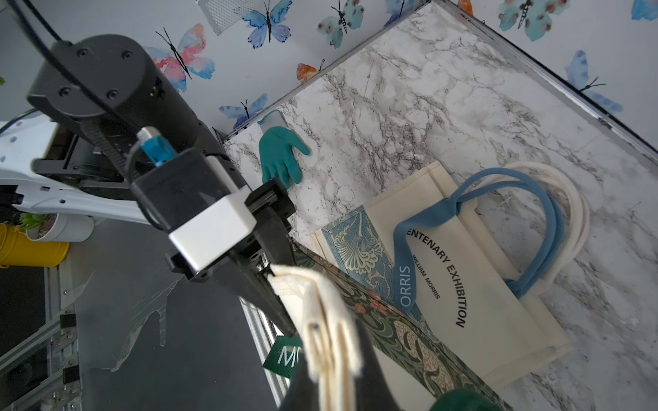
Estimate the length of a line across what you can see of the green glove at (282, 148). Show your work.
Actual size ≈ 12.9 cm
Edges: (259, 149), (309, 148)
Size in pixels = √((309 − 259)² + (149 − 148)²) = 50 px
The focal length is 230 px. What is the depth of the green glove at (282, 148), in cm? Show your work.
Distance from the camera = focal length × actual size / size in pixels = 230 × 12.9 / 50 = 59.3 cm
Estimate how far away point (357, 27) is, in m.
0.665
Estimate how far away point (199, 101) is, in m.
0.601
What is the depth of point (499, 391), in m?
0.375
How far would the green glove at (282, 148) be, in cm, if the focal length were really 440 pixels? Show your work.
Distance from the camera = focal length × actual size / size in pixels = 440 × 12.9 / 50 = 113.5 cm
